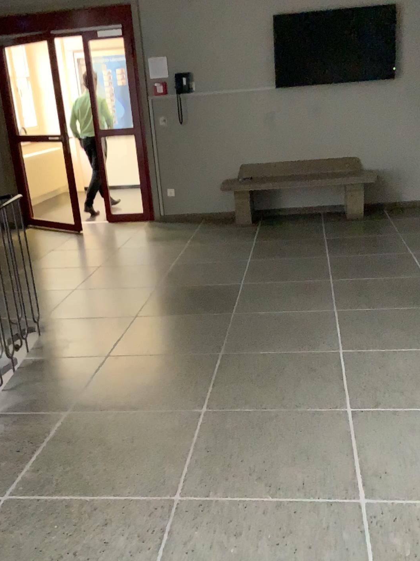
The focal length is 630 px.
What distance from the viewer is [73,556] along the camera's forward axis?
211 centimetres

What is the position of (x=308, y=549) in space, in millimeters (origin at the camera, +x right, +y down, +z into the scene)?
(321, 878, 2031)

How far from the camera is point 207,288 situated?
15.8 feet

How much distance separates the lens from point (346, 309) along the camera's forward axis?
4.18m

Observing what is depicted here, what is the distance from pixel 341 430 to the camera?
2.72m

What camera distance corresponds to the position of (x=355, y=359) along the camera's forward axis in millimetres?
3415

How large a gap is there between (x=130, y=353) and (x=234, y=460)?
53.1 inches

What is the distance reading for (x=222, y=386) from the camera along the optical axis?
127 inches

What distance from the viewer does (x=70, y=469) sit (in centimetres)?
261

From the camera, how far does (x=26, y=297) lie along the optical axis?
3.83 meters

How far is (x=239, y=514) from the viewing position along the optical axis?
2240mm

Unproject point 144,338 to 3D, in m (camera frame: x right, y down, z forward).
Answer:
(-0.41, 0.37, 3.96)

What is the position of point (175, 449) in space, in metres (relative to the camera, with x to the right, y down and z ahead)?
(-0.15, 0.73, 2.70)
